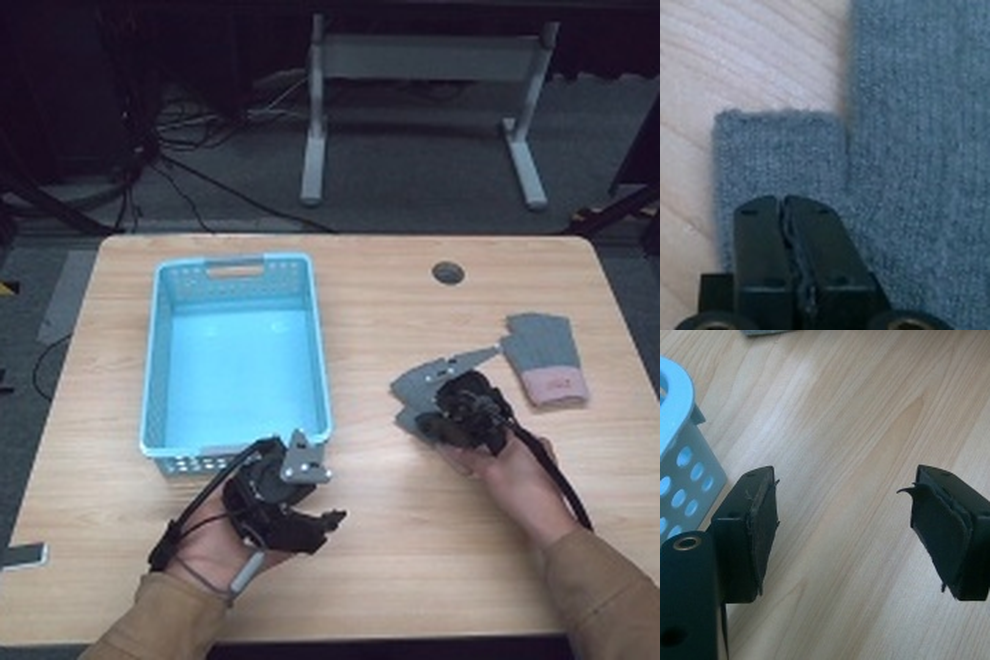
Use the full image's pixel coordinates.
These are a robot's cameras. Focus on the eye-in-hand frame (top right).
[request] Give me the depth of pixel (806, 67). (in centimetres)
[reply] About 13.6 centimetres.
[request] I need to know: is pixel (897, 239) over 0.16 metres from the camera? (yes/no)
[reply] No.
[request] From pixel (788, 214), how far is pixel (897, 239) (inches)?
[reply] About 0.8 inches.
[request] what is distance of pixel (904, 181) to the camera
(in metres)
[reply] About 0.106 metres.
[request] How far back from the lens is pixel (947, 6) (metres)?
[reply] About 0.128 metres.
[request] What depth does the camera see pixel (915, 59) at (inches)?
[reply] About 4.7 inches.
